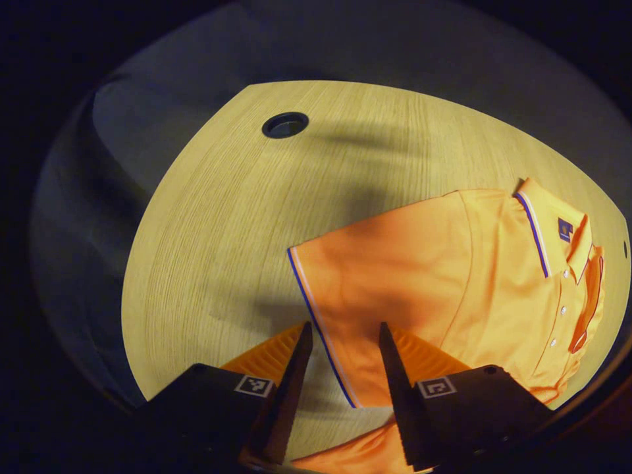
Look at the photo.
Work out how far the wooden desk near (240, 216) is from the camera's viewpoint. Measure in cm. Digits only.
18.7

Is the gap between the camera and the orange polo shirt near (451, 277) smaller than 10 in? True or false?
True.

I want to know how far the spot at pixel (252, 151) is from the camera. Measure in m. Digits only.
0.211

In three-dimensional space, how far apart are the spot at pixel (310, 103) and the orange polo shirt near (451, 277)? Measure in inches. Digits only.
11.0

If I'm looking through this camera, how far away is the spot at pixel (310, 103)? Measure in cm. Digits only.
22.6

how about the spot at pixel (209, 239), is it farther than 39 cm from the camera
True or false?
False.

